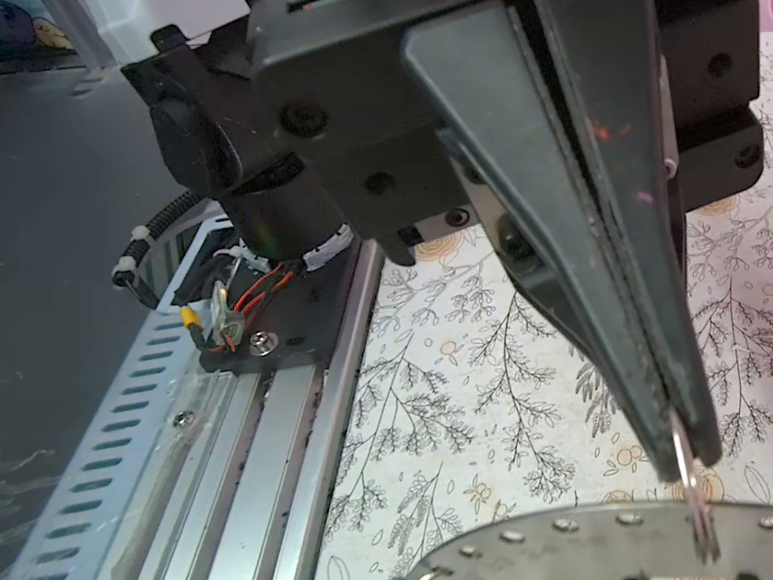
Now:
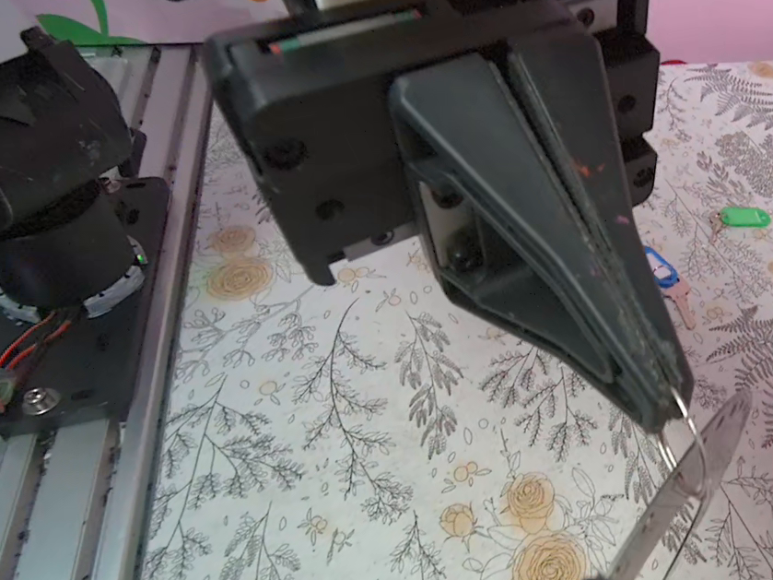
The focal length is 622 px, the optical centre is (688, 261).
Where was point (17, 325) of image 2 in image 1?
[253, 275]
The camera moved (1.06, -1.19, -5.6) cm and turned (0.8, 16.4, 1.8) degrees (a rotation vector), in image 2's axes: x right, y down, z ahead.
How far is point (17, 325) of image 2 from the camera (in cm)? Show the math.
In image 1: (253, 275)
Lens distortion: small
With the camera's turn undone = (253, 275) rotated by (-0.8, -16.4, -1.8) degrees = (-90, 311)
Shift in x = -90 - 17 = -107 px
Pixels from centre = -90 - 688 = -778 px
Depth = (focal length * move right - pixels from centre * move ahead) / shift = (622 * 1.06 - (-778) * (-5.6)) / (-107) = (659.32 - 4356.8) / (-107) = -3697.48 / (-107) = 34.6 cm
